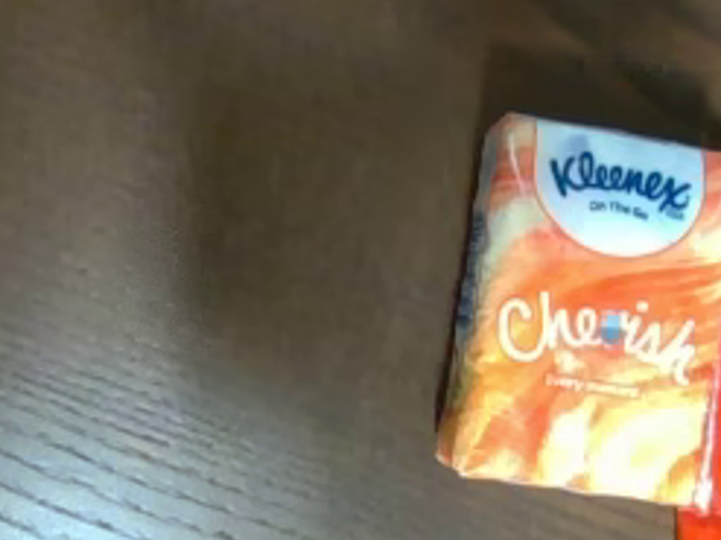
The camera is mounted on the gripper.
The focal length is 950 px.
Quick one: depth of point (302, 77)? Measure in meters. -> 0.214 m
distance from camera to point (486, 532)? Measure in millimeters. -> 215 mm
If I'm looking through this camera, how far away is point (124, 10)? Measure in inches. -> 8.3 in
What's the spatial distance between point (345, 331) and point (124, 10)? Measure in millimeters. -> 84 mm
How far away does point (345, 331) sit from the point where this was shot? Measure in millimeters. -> 213 mm
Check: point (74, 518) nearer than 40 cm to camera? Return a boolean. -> true
